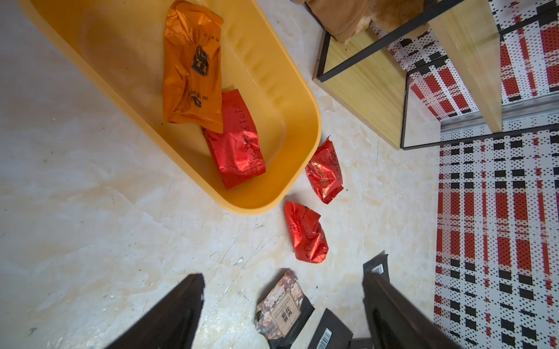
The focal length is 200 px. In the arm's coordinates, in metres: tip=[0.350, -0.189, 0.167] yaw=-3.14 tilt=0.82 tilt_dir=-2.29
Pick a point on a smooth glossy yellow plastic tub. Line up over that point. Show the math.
Smooth glossy yellow plastic tub: at (266, 90)
Spot straight below the gripper: (201, 234)
Offset right in the picture ~ 0.072 m
Offset up in the picture ~ 0.173 m
Picture right, in the arm's axes = (cos(yaw), sin(yaw)) = (cos(-3.14), sin(-3.14)) = (-1.000, -0.002)
Picture up, in the arm's axes = (-sin(yaw), cos(yaw)) = (0.002, -1.000)
Move = offset right * picture right + offset up * picture up = 0.072 * (-1.000, -0.002) + 0.173 * (0.002, -1.000) = (-0.072, -0.173) m
Target = tip + move = (0.350, -0.189) + (-0.072, -0.173) = (0.278, -0.362) m
Distance to move = sqrt((-0.072)**2 + (-0.173)**2) = 0.187 m
Lined up before moving (within 0.02 m)? 0.187 >= 0.02, so no
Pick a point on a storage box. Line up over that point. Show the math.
Storage box: at (311, 132)
Spot straight below the gripper: (201, 234)
Offset right in the picture ~ 0.113 m
Offset up in the picture ~ 0.114 m
Picture right, in the arm's axes = (cos(yaw), sin(yaw)) = (cos(-3.14), sin(-3.14)) = (-1.000, -0.002)
Picture up, in the arm's axes = (-sin(yaw), cos(yaw)) = (0.002, -1.000)
Move = offset right * picture right + offset up * picture up = 0.113 * (-1.000, -0.002) + 0.114 * (0.002, -1.000) = (-0.113, -0.114) m
Target = tip + move = (0.350, -0.189) + (-0.113, -0.114) = (0.237, -0.303) m
Distance to move = sqrt((-0.113)**2 + (-0.114)**2) = 0.161 m
Lined up before moving (within 0.02 m)? 0.161 >= 0.02, so no
